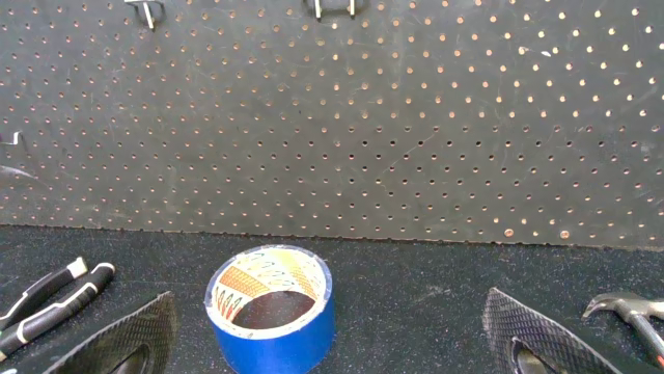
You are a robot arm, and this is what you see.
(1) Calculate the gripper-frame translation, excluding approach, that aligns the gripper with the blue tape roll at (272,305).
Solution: Left: 5.3 cm / down: 15.3 cm.
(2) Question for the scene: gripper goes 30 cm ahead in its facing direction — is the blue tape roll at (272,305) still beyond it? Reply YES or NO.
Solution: NO.
